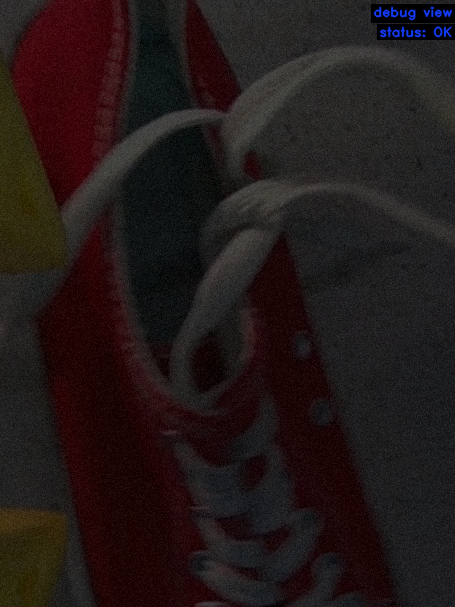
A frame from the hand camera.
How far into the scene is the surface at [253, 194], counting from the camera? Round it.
Roughly 15 centimetres.
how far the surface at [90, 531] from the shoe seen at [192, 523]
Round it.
Roughly 3 centimetres.
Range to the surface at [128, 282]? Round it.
Roughly 16 centimetres.
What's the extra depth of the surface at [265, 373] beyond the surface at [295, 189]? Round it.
Roughly 2 centimetres.
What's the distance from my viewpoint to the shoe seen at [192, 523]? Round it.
Roughly 18 centimetres.
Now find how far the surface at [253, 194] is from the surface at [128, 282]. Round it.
Roughly 3 centimetres.
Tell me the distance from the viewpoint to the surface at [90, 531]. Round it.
Roughly 18 centimetres.
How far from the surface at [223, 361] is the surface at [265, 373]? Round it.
Roughly 1 centimetre.
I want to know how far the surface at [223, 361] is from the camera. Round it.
Roughly 16 centimetres.
